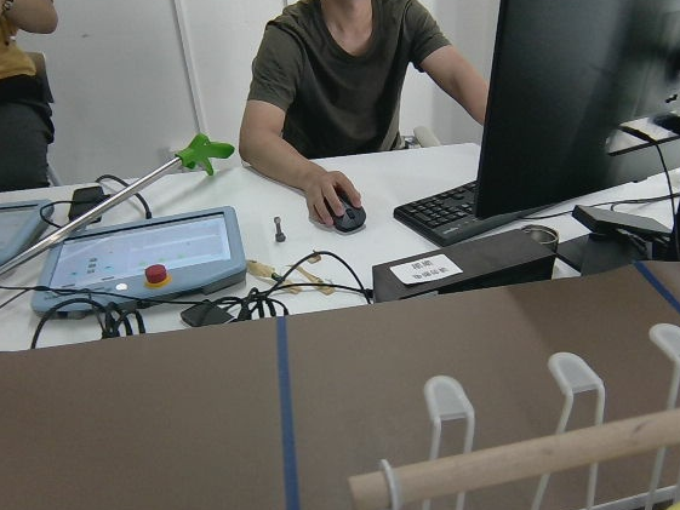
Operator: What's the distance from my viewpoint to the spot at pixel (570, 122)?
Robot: 64.6 cm
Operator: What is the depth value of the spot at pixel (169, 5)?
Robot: 212.1 cm
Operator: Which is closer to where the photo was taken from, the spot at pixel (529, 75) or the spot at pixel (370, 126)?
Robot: The spot at pixel (529, 75)
